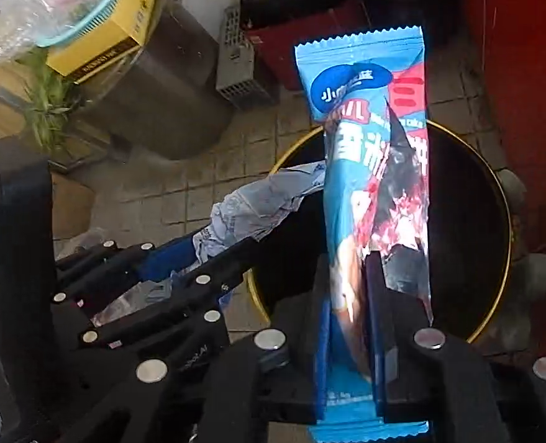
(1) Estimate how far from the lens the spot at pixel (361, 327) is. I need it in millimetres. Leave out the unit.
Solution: 103
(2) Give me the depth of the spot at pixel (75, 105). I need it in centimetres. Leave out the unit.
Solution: 79.4
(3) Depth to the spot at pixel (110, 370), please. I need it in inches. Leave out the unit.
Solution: 4.8
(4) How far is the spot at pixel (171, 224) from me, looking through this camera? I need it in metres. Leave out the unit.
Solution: 1.083
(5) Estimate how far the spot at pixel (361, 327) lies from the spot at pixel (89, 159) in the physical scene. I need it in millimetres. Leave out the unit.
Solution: 1372
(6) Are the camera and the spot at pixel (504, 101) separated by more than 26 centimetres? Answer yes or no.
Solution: yes
